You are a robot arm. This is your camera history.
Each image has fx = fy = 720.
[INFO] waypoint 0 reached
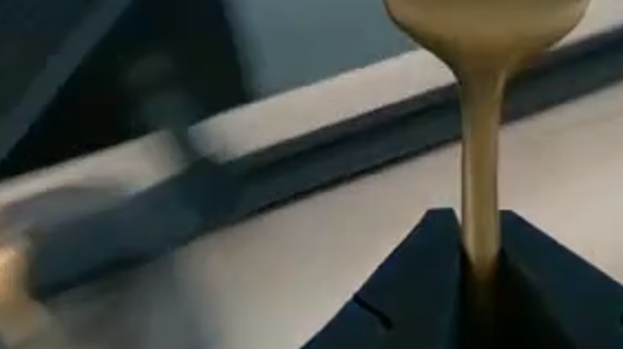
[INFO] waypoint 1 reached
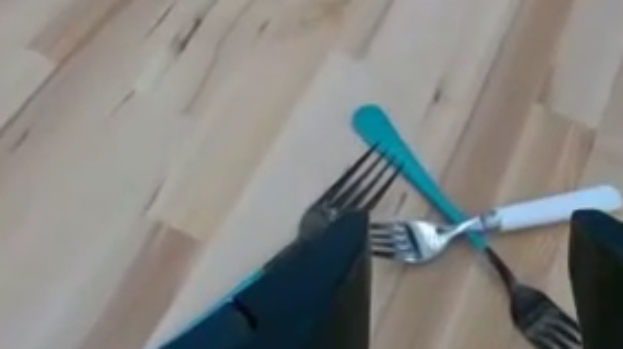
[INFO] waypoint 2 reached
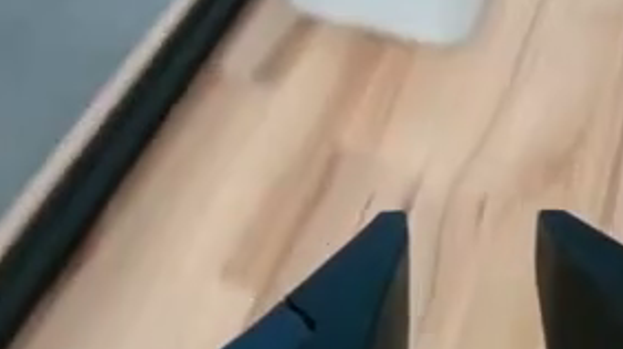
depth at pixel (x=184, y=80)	42.4 cm.
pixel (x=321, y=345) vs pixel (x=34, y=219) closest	Pixel (x=321, y=345).
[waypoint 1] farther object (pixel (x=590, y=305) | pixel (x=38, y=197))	Pixel (x=38, y=197).
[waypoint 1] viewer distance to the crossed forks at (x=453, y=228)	39.6 cm.
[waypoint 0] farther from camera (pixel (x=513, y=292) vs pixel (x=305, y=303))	Pixel (x=305, y=303).
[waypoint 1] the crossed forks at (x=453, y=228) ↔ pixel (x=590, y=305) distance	30.5 cm.
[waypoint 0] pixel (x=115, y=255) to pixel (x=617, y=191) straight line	19.9 cm.
